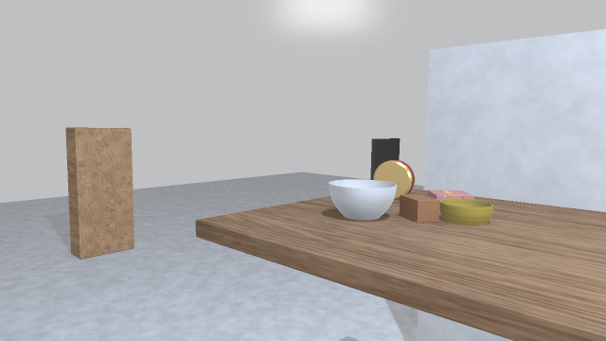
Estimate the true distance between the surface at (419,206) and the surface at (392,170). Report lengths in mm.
225
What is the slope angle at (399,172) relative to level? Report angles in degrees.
90
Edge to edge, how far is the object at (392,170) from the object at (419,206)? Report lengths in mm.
136
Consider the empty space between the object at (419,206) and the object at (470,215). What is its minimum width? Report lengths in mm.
10
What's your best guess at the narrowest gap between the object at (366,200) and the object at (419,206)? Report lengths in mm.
14
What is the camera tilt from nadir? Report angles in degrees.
84
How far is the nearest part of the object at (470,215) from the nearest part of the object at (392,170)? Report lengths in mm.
145
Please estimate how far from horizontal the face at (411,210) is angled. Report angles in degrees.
90
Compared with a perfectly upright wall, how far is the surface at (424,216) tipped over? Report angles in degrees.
0
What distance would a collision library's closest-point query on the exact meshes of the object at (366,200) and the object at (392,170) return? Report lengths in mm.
138
